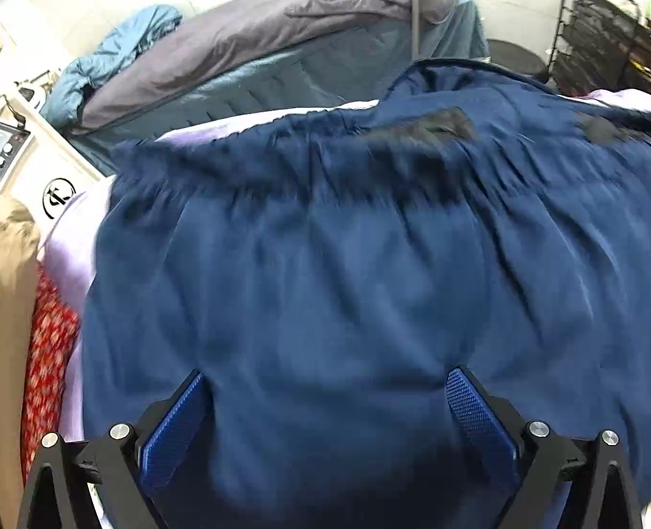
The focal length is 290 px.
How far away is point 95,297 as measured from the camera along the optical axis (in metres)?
0.121

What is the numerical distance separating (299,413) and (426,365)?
0.172 ft

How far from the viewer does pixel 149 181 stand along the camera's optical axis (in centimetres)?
14.7

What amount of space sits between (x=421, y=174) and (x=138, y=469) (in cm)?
15.2

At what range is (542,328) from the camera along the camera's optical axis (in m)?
0.098

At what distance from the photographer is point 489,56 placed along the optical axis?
0.608m

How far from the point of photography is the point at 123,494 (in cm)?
3.8

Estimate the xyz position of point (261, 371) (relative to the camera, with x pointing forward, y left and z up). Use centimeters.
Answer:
(10.9, 2.6, -4.2)

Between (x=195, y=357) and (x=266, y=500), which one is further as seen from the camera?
(x=195, y=357)

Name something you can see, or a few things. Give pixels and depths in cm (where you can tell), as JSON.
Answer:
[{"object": "large dark blue garment", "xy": [354, 274], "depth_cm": 11.8}, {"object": "lilac floral sheet", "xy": [67, 254]}]

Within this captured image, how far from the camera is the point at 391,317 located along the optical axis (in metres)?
0.110

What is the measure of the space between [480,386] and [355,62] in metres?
0.728

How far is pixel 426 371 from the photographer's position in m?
0.102

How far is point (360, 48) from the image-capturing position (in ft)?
1.782

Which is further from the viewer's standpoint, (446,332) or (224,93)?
(224,93)

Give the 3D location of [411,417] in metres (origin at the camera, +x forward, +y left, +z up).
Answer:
(0.095, -0.032, -0.057)

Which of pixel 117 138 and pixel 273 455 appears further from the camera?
pixel 117 138

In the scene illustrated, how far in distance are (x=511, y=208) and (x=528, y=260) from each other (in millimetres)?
27
